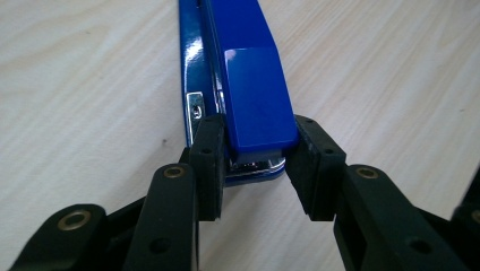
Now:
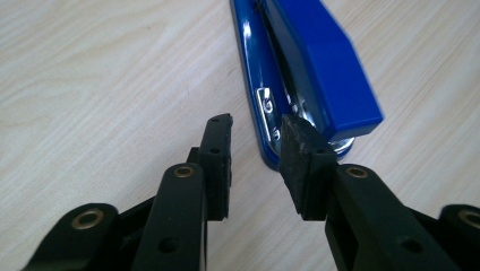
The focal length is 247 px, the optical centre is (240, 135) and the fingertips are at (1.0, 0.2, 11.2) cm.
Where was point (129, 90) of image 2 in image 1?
[68, 107]
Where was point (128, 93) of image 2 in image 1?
[67, 109]
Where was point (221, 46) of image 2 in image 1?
[173, 51]
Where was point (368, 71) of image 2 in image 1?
[333, 72]
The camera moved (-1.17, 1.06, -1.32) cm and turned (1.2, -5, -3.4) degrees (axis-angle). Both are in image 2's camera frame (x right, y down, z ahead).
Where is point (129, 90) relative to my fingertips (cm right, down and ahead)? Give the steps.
Match in image 1: (68, 107)
Lens distortion: small
Without the rotation = (68, 107) rotated by (-1.2, 5, 3.4) degrees = (100, 105)
Shift in x = 100 - 129 = -29 px
Pixels from centre = 100 - 240 = -140 px
Depth = (focal length × move right - pixels from centre × move ahead) / shift = (247 × (-1.17) - (-140) × (-1.32)) / (-29) = (-288.99 - 184.8) / (-29) = -473.79 / (-29) = 16.3 cm
Right of the camera = (x - centre x) × depth / focal length = (129 - 240) × 16.3 / 247 = -7.3 cm
Down from the camera = (y - centre y) × depth / focal length = (90 - 135) × 16.3 / 247 = -3.0 cm
Offset = (right, down, depth) - fingertips = (-7.3, -3.0, 16.3) - (1.0, 0.2, 11.2) = (-8.3, -3.2, 5.1) cm
Would closing now pinch that exact spot? no
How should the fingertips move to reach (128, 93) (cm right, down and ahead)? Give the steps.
Match in image 1: (67, 109)
Lens distortion: small
Without the rotation = (67, 109) rotated by (-1.2, 5, 3.4) degrees = (99, 106)
Shift in x = 99 - 128 = -29 px
Pixels from centre = 99 - 240 = -141 px
Depth = (focal length × move right - pixels from centre × move ahead) / shift = (247 × (-1.17) - (-141) × (-1.32)) / (-29) = (-288.99 - 186.12) / (-29) = -475.11 / (-29) = 16.4 cm
Right of the camera = (x - centre x) × depth / focal length = (128 - 240) × 16.4 / 247 = -7.4 cm
Down from the camera = (y - centre y) × depth / focal length = (93 - 135) × 16.4 / 247 = -2.8 cm
Offset = (right, down, depth) - fingertips = (-7.4, -2.8, 16.4) - (1.0, 0.2, 11.2) = (-8.4, -3.0, 5.2) cm
Would closing now pinch that exact spot? no
